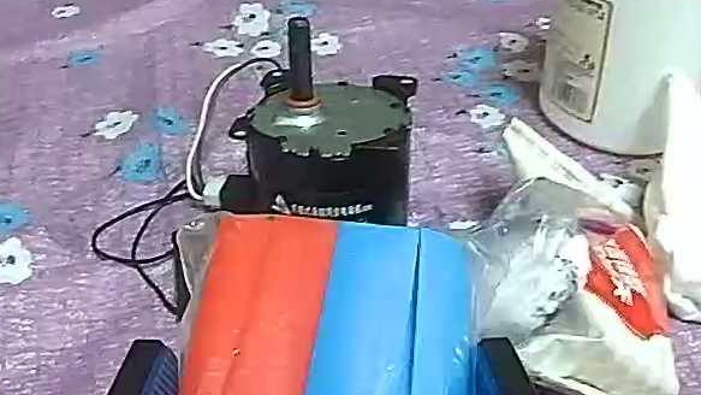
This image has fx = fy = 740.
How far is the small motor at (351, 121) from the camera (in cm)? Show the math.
Physical span ≈ 5.6 cm
Opposite edges: (249, 113), (410, 126)
Span in pixels = √((410 − 249)² + (126 − 113)²) = 162 px
Distance = focal length × physical span ÷ span in pixels = 740 × 5.6 ÷ 162 = 25.6 cm
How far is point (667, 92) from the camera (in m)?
0.31
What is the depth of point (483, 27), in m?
0.46
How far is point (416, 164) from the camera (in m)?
0.33
